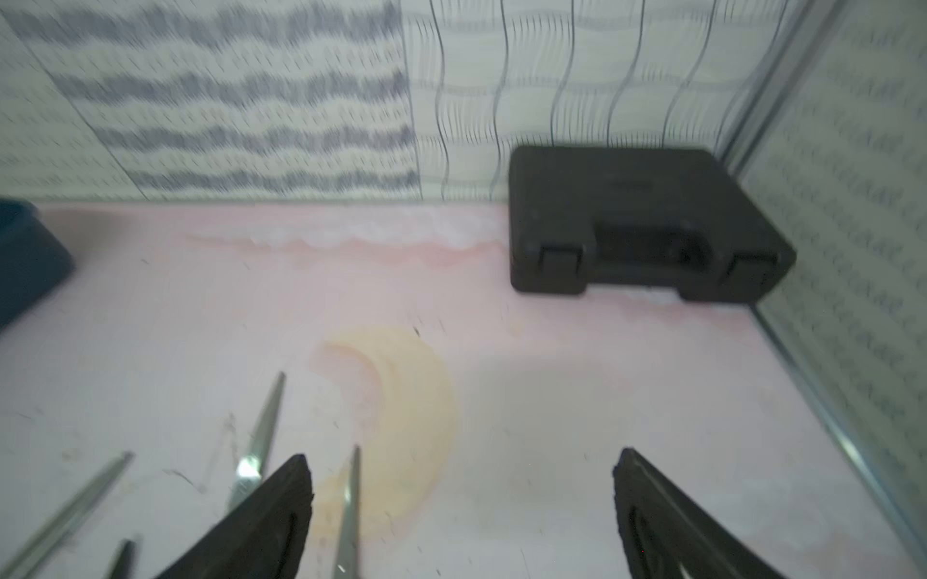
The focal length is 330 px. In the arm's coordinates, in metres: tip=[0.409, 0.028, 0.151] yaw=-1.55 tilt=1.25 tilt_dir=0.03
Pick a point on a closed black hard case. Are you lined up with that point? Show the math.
Closed black hard case: at (637, 220)
Going straight down, the gripper lands at: (462, 550)
Error right in the picture ≈ 0.154 m
Error up in the picture ≈ 0.211 m
Picture right, in the arm's axes = (cos(yaw), sin(yaw)) = (cos(-1.55), sin(-1.55)) = (0.021, -1.000)
Picture up, in the arm's axes = (-sin(yaw), cos(yaw)) = (1.000, 0.021)
Move = error right * picture right + error up * picture up = 0.154 * (0.021, -1.000) + 0.211 * (1.000, 0.021) = (0.214, -0.150) m
Target = tip + move = (0.409, 0.028) + (0.214, -0.150) = (0.623, -0.122) m
Length of the move = sqrt(0.214^2 + (-0.150)^2) = 0.261 m
Lined up (within 0.02 m)? 0.261 >= 0.02, so no
